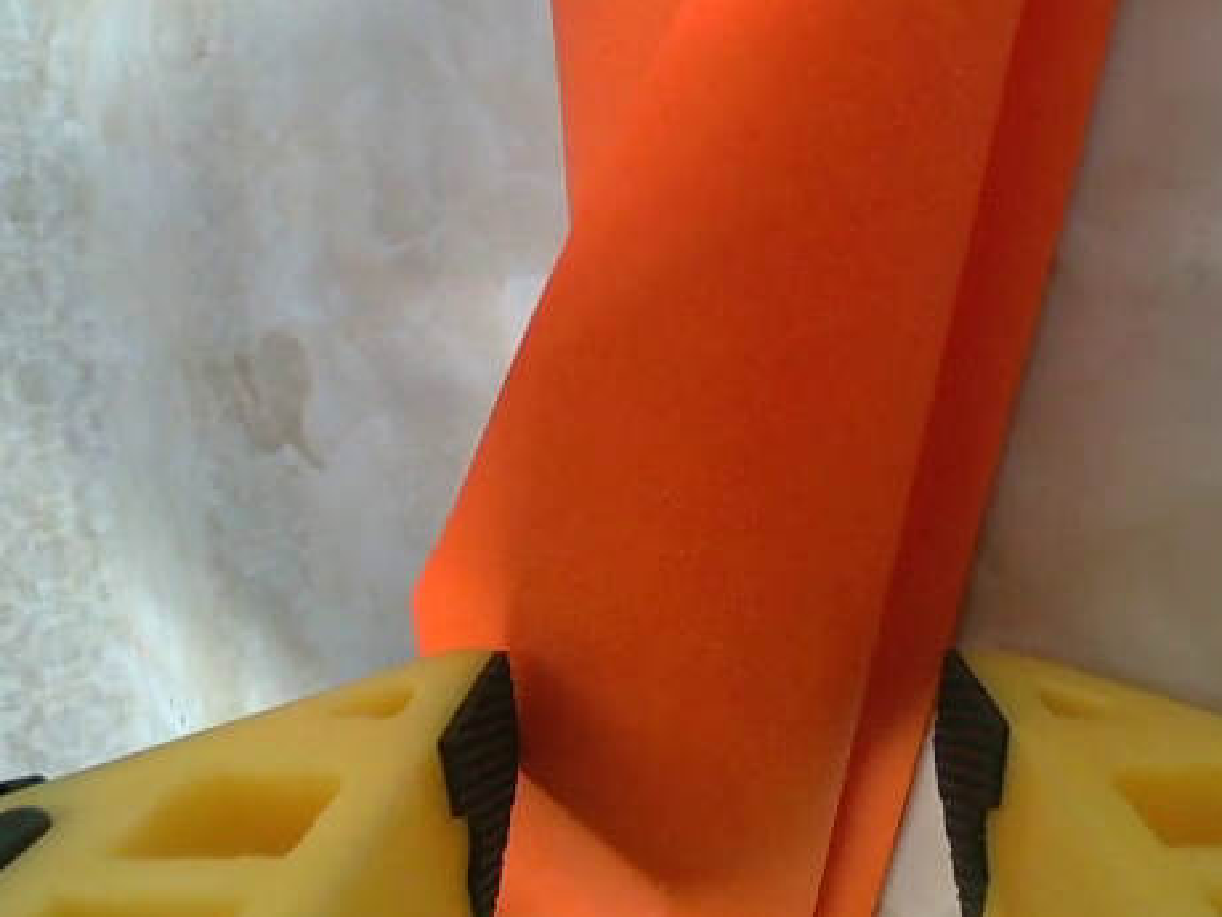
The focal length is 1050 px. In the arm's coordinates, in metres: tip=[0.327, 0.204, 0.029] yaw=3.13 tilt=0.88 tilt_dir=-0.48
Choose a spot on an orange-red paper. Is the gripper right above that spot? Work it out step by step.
Orange-red paper: at (713, 527)
Going straight down, the gripper lands at: (757, 689)
Gap right in the image ≈ -0.004 m
Gap up in the image ≈ 0.015 m
Image right, in the arm's axes = (cos(yaw), sin(yaw)) = (cos(3.13), sin(3.13)) = (-1.000, 0.012)
Image up, in the arm's axes = (-sin(yaw), cos(yaw)) = (-0.012, -1.000)
Move = gap right × image right + gap up × image up = -0.004 × (-1.000, 0.012) + 0.015 × (-0.012, -1.000) = (0.004, -0.015) m
Target = tip + move = (0.327, 0.204) + (0.004, -0.015) = (0.331, 0.189) m
Distance to move = √(0.004² + (-0.015)²) = 0.016 m
Lined up (within 0.02 m)? 0.016 < 0.02, so yes
